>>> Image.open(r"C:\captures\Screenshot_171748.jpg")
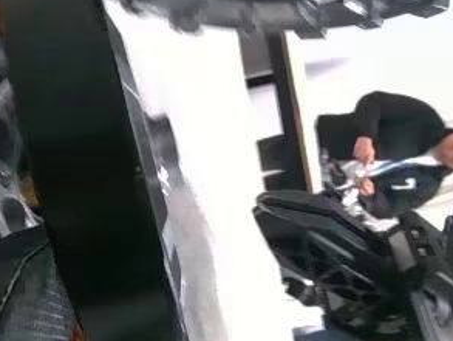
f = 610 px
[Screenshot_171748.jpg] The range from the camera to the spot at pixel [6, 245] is 87 millimetres.
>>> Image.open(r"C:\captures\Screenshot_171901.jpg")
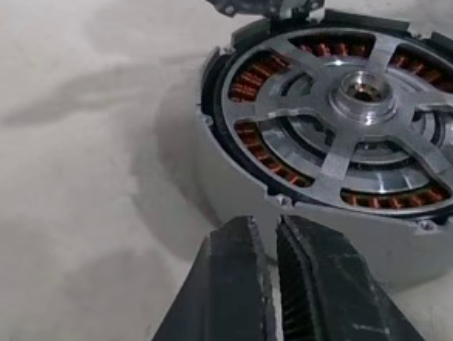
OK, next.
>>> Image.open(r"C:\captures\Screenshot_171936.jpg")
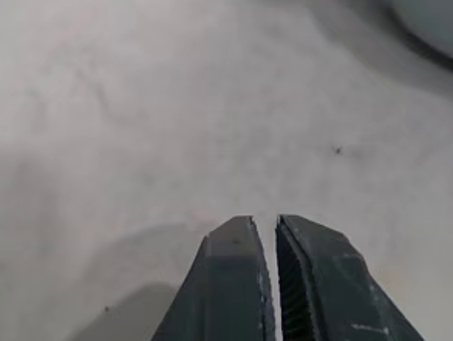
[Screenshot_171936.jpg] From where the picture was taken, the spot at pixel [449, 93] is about 161 millimetres away.
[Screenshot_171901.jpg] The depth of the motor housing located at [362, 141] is 167 millimetres.
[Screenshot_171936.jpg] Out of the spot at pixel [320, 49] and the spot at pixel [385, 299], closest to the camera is the spot at pixel [385, 299].
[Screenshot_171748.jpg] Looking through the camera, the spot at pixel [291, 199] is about 245 millimetres away.
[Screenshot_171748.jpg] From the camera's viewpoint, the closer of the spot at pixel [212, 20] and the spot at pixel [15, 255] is the spot at pixel [15, 255].
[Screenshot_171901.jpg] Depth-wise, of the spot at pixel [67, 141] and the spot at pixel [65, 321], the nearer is the spot at pixel [65, 321].
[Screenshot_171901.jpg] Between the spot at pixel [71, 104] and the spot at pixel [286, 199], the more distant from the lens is the spot at pixel [71, 104].
